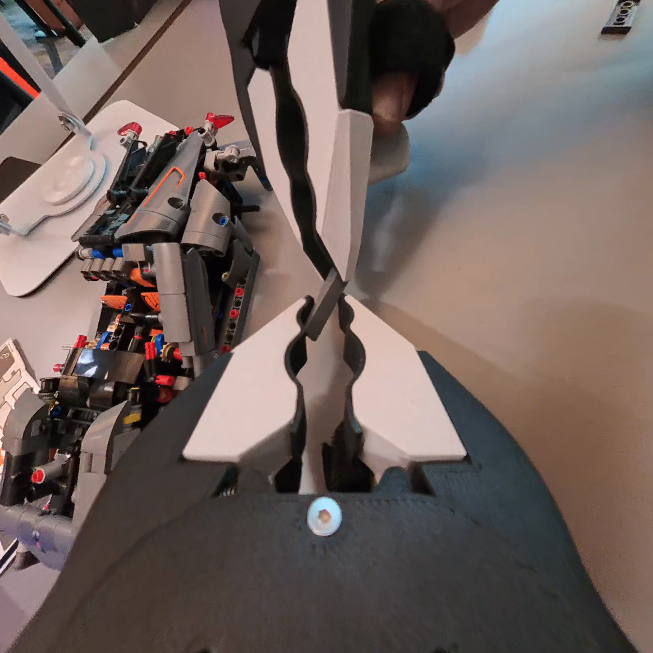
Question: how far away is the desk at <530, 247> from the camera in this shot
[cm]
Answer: Around 15.6 cm.

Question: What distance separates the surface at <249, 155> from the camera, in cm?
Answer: Roughly 19.5 cm from the viewpoint.

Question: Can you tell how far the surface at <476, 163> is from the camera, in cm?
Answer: I'd estimate 18.3 cm.

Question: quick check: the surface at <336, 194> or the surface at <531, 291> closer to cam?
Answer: The surface at <336, 194> is closer to the camera.

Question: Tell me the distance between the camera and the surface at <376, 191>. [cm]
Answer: About 19.6 cm.

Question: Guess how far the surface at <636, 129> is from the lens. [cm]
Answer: It's roughly 16.3 cm from the lens.

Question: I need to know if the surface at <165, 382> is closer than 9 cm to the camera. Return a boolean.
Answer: false

